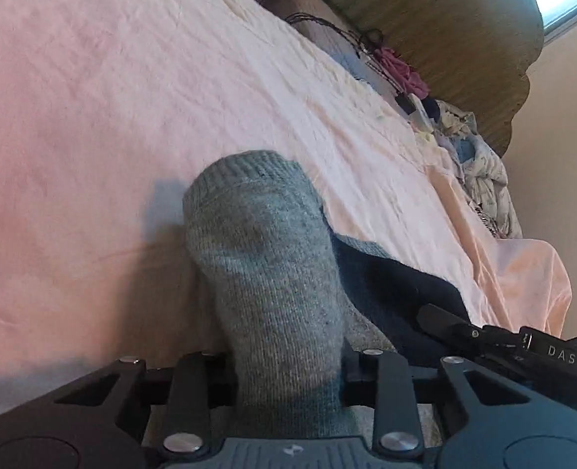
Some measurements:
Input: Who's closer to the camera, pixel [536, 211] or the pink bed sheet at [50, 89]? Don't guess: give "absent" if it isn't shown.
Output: pink bed sheet at [50, 89]
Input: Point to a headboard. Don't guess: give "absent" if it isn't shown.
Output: [420, 0]
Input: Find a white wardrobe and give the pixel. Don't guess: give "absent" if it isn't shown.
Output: absent
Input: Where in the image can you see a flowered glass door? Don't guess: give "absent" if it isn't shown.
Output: absent
